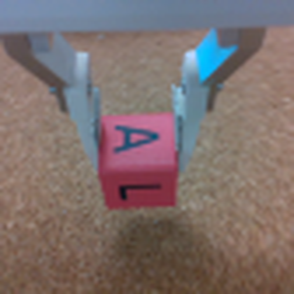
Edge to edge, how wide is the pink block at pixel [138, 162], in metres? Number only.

0.036

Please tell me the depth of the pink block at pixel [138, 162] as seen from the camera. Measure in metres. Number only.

0.172

